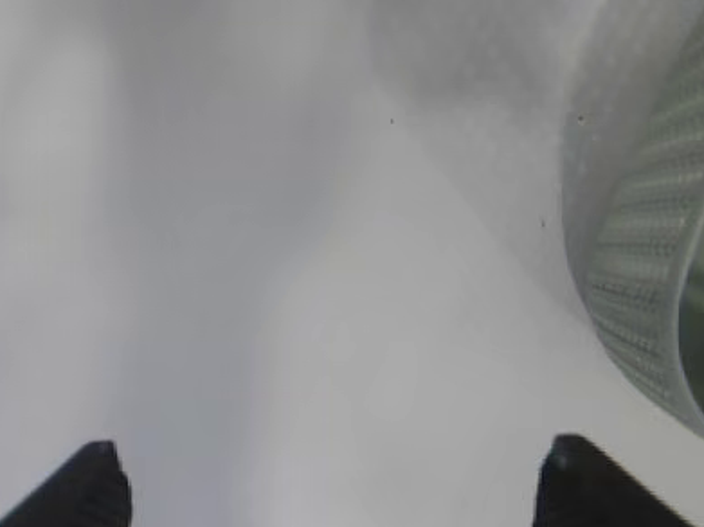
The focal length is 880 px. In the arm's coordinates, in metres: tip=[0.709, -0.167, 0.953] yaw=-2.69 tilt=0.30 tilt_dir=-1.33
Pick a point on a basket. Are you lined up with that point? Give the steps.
Basket: pixel (692, 223)
Going straight down, the gripper lands at: (286, 290)
Gap right in the picture ≈ 0.084 m
Gap up in the picture ≈ 0.027 m
Picture right, in the arm's axes = (cos(yaw), sin(yaw)) = (cos(-2.69), sin(-2.69)) = (-0.900, -0.436)
Picture up, in the arm's axes = (-sin(yaw), cos(yaw)) = (0.436, -0.900)
Move = gap right · picture right + gap up · picture up = 0.084 · (-0.900, -0.436) + 0.027 · (0.436, -0.900) = (-0.064, -0.061) m
New position = tip + move = (0.709, -0.167) + (-0.064, -0.061) = (0.645, -0.228) m
Length of the move = √((-0.064)² + (-0.061)²) = 0.088 m
Lined up (within 0.02 m)? 0.088 ≥ 0.02, so no
